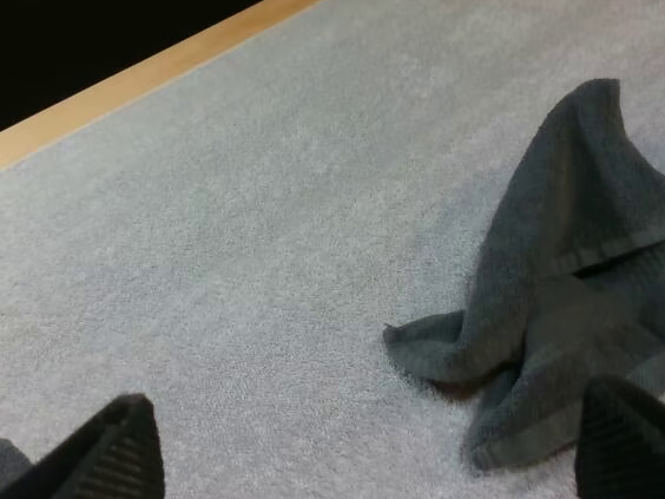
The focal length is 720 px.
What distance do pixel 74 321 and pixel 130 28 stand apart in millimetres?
368

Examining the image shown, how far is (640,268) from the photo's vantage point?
459 millimetres

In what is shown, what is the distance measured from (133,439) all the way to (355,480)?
33.4 cm

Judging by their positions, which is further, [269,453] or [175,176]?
[175,176]

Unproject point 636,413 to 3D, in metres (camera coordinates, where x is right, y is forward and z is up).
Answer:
(0.036, 0.084, -0.019)

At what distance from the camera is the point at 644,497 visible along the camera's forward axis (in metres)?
0.08

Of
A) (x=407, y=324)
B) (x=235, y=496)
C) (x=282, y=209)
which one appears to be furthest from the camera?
(x=282, y=209)

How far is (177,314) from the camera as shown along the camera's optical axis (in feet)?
1.65

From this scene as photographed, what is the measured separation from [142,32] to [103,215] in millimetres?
265

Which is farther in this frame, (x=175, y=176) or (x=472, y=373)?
(x=175, y=176)

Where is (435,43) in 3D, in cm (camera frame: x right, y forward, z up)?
(9.6, 67.4, 19.2)

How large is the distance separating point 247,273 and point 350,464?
6.55 inches

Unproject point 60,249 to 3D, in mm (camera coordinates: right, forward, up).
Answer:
(-210, 558, 0)

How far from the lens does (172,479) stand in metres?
0.42

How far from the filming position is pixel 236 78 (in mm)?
679

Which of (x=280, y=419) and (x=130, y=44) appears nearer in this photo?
(x=280, y=419)

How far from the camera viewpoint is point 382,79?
647 mm

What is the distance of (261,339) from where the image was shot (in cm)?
47.8

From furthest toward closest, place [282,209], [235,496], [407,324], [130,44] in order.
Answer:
[130,44] → [282,209] → [407,324] → [235,496]

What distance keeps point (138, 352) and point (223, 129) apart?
0.753 feet

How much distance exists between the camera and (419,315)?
0.47 m

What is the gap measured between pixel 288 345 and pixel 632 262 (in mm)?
228

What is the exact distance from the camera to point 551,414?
0.40 m
